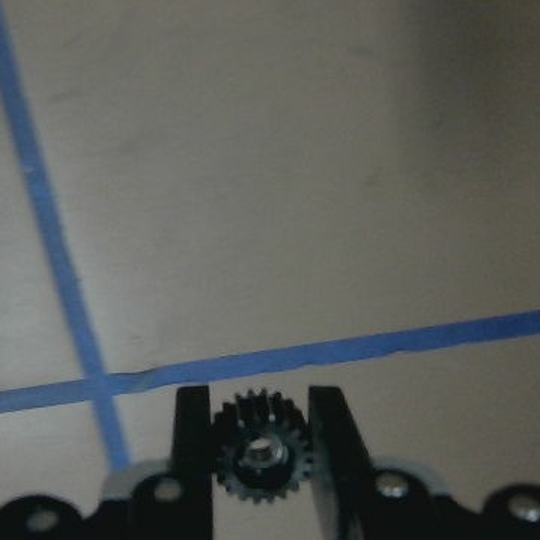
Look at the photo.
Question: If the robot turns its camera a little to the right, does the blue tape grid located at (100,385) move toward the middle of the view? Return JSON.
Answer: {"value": "no"}

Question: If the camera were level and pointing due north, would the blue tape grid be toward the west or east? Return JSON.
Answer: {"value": "west"}

